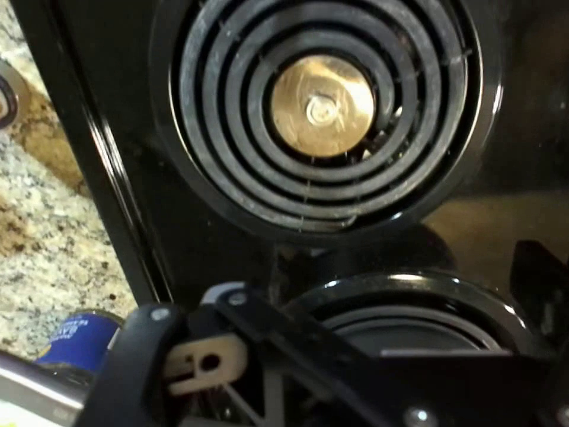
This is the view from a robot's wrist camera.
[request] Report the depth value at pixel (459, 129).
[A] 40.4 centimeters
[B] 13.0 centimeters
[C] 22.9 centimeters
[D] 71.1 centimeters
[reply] [C]
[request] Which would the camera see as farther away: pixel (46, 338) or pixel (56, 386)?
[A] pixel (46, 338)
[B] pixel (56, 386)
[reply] [A]
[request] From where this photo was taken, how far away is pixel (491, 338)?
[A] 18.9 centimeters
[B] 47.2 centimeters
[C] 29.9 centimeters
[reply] [C]
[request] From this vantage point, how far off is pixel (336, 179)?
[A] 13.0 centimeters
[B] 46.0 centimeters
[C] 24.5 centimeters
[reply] [C]
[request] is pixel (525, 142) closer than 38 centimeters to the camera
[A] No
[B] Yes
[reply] [B]
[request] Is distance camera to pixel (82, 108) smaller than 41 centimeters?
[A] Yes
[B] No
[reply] [A]
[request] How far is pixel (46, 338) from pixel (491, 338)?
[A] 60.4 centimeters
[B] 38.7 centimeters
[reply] [B]
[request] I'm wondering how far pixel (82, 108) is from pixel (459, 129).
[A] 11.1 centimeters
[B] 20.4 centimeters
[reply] [B]
